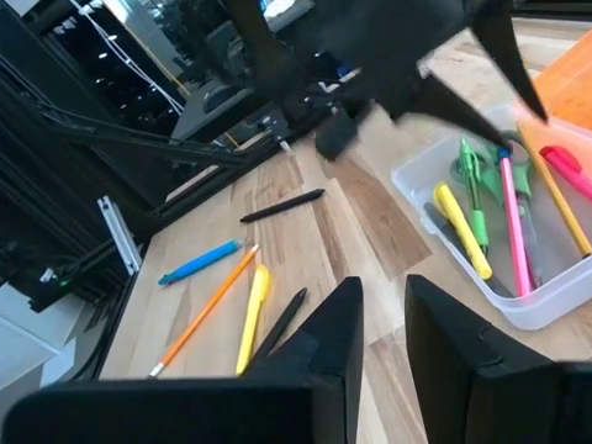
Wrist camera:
Question: Should someone who says the pink pen at [561, 159] appears left of the gripper in the wrist camera view be corrected?
Answer: yes

Question: If a detector's box for the yellow marker at [447, 204] landed squarely on the yellow highlighter at [259, 287], is the box displaced to the left or right of where it belongs?
Answer: left

Question: Which way in the image would the pink pen at [561, 159] need to slide to cover the yellow marker at [447, 204], left or right?
Answer: left

Question: Reading the picture as a north-up map, is the yellow highlighter at [259, 287] further north than the yellow marker at [447, 204]?
Answer: no

